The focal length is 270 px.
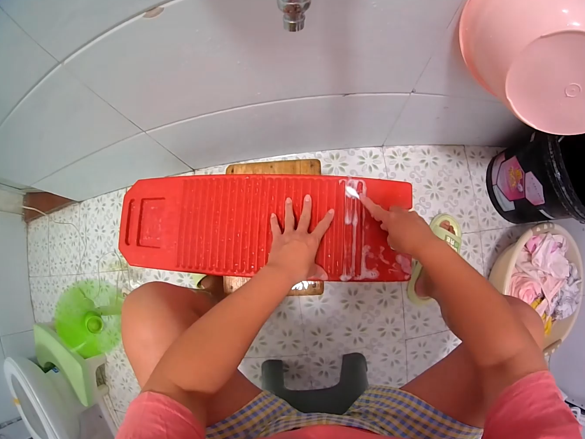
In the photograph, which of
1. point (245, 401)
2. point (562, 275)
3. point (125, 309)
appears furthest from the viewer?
point (562, 275)

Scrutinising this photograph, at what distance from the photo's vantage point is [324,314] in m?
0.733

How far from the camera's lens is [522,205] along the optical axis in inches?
22.79

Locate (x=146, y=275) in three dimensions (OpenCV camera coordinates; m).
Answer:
(-0.506, 0.178, 0.805)

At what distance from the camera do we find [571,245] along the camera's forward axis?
1.674 feet

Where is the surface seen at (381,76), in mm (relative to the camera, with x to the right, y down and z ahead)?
(161, -281, 445)

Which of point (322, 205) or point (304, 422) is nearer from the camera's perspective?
point (304, 422)

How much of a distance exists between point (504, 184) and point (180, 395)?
0.925 meters

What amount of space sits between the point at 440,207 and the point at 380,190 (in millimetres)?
390

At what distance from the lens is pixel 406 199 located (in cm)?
48.8

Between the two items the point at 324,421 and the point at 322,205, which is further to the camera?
the point at 322,205

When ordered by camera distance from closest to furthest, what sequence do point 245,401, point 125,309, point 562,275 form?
point 125,309 → point 245,401 → point 562,275

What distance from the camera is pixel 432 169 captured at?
0.761 meters

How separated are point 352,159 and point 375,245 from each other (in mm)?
386

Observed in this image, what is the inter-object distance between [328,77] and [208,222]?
353 mm

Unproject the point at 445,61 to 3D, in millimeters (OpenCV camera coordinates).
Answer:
(264, -296, 367)

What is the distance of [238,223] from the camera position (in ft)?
1.643

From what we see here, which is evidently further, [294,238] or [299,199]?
[299,199]

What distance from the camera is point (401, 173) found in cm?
76.7

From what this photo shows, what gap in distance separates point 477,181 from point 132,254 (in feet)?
3.402

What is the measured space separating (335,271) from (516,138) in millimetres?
685

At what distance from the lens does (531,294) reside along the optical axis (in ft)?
1.694

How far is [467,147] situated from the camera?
771mm
